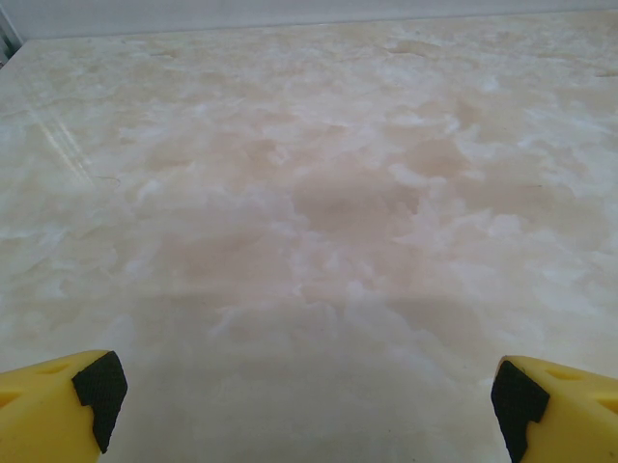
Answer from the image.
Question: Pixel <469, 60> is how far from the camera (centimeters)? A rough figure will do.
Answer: About 31 cm

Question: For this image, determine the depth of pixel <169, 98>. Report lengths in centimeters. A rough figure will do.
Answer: About 30 cm

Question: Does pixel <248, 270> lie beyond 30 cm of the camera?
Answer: Nope

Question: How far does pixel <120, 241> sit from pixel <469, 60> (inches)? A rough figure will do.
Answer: About 12 in

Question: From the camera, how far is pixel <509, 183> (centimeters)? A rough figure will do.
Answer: About 22 cm

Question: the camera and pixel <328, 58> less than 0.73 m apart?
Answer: Yep

